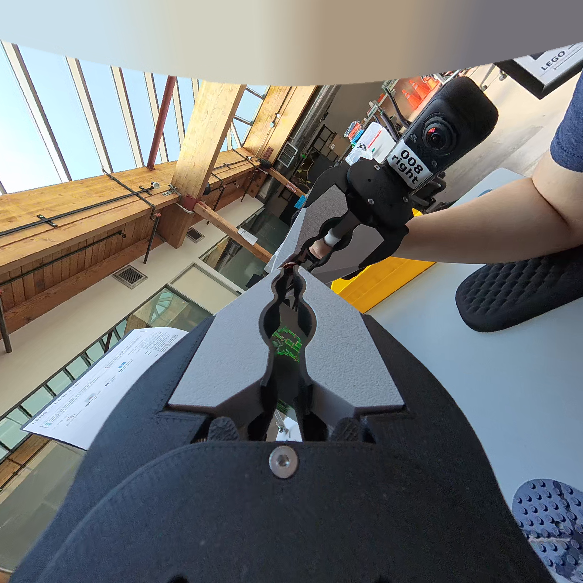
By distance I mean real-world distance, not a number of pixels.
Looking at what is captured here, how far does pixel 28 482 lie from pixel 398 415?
444.1cm

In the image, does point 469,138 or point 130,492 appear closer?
point 130,492

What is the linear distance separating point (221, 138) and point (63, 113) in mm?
2161

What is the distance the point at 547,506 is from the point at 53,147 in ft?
17.034

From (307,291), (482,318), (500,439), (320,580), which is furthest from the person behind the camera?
(482,318)

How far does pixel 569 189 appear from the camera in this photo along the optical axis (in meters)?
0.262

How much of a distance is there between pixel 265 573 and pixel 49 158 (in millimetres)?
5171

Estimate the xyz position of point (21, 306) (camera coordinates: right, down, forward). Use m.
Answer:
(-3.742, 0.204, 3.389)

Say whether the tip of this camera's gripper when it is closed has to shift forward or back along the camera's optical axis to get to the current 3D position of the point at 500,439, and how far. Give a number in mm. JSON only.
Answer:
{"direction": "forward", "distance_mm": 115}

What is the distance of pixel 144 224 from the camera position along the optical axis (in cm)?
489.6

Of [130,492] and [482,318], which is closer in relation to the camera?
[130,492]

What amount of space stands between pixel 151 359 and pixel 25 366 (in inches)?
158.29

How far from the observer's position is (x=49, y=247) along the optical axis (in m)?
2.847

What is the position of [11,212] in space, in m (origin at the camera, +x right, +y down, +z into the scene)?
(-3.256, -0.921, 2.846)

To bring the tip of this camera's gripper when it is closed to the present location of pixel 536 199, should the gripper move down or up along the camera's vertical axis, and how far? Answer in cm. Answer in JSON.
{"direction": "up", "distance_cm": 9.6}

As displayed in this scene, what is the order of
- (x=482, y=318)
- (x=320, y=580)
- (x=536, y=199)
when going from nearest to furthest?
(x=320, y=580) → (x=536, y=199) → (x=482, y=318)

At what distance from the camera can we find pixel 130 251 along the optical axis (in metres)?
4.902

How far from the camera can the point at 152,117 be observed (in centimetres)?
493.2

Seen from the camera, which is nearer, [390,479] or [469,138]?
[390,479]

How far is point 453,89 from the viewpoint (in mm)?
154

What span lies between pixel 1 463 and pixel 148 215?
3.989m

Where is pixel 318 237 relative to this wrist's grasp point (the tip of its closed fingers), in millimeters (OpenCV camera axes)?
(22, -27, 38)

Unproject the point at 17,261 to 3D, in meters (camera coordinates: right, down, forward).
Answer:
(-2.922, -0.319, 2.611)

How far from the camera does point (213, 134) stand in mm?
4133

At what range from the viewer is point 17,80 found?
2959mm

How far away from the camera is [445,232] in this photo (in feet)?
1.026

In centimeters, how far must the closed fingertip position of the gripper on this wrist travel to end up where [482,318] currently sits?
34.8
